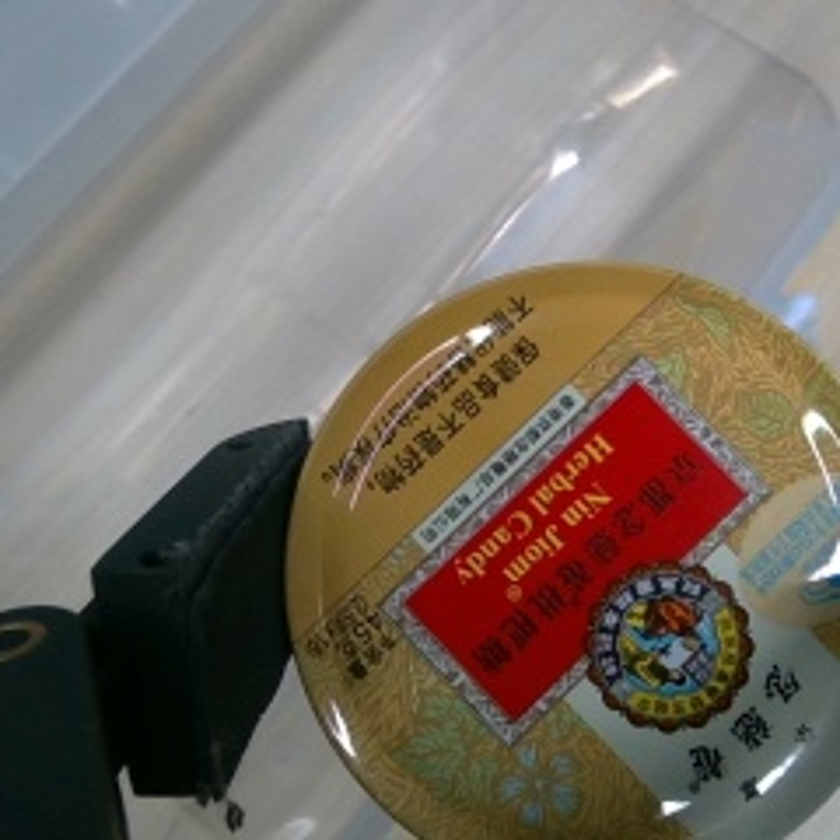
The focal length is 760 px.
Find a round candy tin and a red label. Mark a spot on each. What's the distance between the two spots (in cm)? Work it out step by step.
Round candy tin: pixel (596, 575), depth ≈ 7.8 cm
Red label: pixel (624, 502), depth ≈ 7.9 cm
Difference across the image ≈ 0.8 cm
Depth difference = 7.9 − 7.8 = 0.1 cm
Straight-line distance = √(difference across the image² + depth difference²) = √(0.8² + 0.1²) = 0.8 cm
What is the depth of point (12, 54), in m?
0.271
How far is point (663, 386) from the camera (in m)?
0.081
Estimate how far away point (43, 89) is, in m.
0.268
